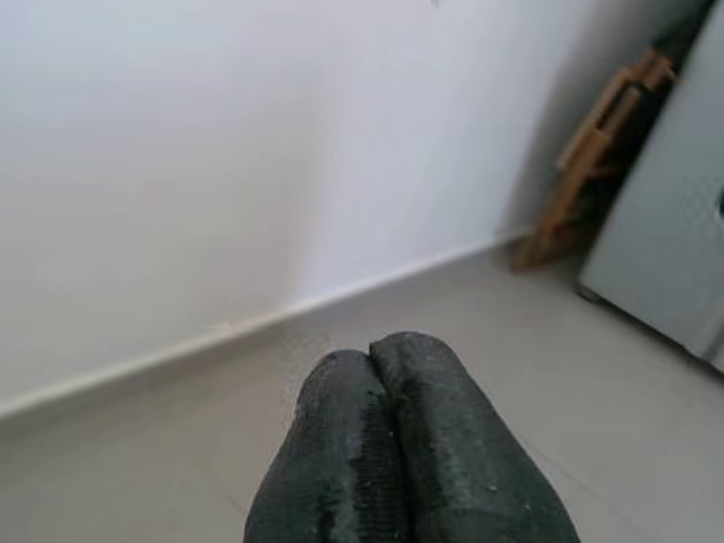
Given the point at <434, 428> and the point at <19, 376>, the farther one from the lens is the point at <19, 376>.
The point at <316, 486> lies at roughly 0.062m from the camera.
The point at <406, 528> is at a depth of 0.060m.
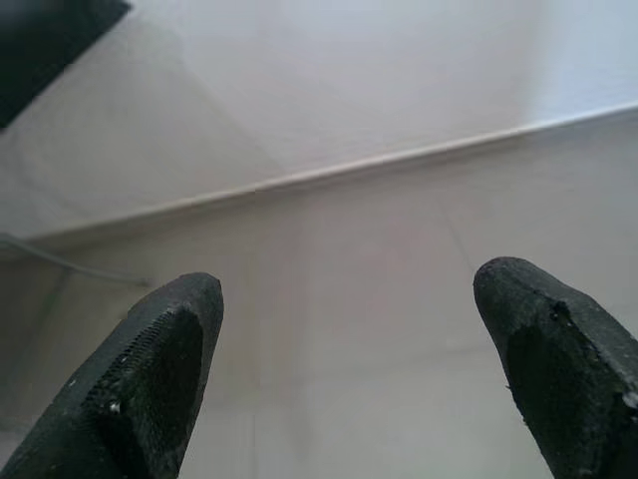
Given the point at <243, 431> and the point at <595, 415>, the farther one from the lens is the point at <243, 431>.
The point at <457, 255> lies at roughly 0.928m from the camera.
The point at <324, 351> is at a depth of 0.866m.
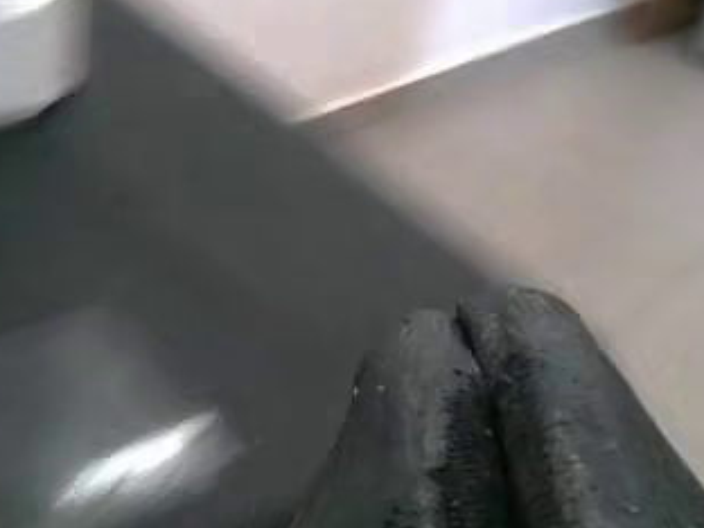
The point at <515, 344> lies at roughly 0.080m from the camera.
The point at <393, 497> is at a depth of 0.066m.
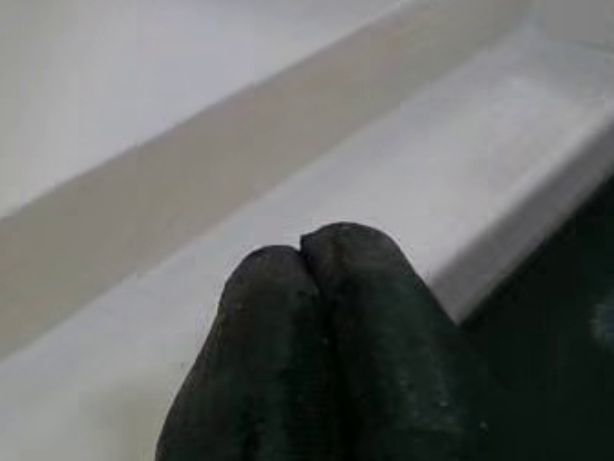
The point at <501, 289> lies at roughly 0.160m from the camera.
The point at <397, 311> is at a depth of 0.072m.
